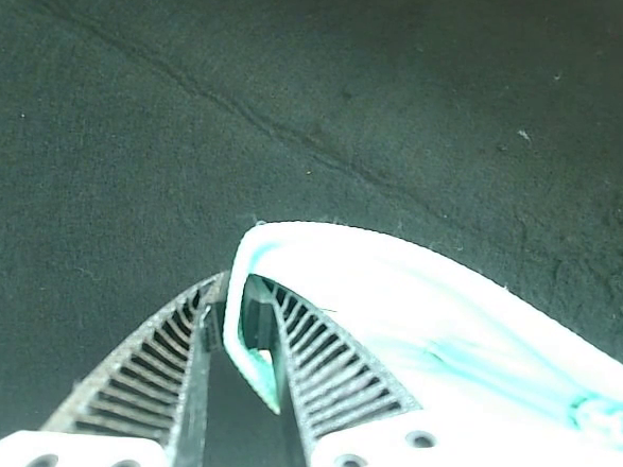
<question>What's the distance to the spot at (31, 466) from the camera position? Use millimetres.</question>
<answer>70 millimetres</answer>
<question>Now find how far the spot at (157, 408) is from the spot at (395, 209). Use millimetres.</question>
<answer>161 millimetres</answer>
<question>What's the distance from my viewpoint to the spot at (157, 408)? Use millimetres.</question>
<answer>90 millimetres</answer>
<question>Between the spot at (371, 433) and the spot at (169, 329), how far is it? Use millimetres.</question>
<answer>58 millimetres</answer>
